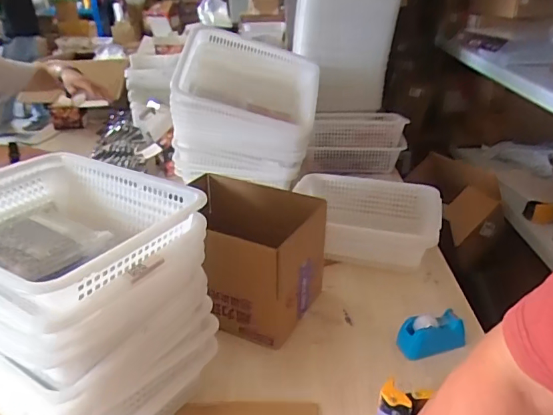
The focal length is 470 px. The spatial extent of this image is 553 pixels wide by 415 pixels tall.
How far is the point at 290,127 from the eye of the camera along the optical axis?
3.690 feet

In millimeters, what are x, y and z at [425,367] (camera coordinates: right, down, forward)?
(267, 288, 839)

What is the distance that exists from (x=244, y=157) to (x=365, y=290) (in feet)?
1.605

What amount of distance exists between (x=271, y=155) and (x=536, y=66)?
110.3cm

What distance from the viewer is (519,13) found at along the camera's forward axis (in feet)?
6.408

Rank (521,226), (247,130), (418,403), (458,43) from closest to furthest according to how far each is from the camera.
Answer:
(418,403) < (247,130) < (521,226) < (458,43)

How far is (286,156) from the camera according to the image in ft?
3.970

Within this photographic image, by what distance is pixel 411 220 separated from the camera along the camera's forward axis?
46.61 inches

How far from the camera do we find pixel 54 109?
6.646ft

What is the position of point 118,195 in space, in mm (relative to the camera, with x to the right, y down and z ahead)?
(-248, -19, 739)

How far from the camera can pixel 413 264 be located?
106.7 centimetres

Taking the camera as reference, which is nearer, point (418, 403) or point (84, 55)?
point (418, 403)

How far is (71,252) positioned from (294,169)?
706mm

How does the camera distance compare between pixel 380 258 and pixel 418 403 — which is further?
pixel 380 258

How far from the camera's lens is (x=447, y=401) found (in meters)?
0.380

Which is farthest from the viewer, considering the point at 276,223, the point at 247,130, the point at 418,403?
the point at 247,130

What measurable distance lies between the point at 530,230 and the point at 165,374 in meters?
1.364

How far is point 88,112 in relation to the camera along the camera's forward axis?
212.4 cm

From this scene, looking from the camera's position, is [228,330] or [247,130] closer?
[228,330]

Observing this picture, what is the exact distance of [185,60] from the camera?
112.6cm

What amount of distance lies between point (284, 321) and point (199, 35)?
0.753m

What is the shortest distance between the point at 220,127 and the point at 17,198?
1.727 feet

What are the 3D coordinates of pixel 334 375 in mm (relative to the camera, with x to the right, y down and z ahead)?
(104, 298, 832)
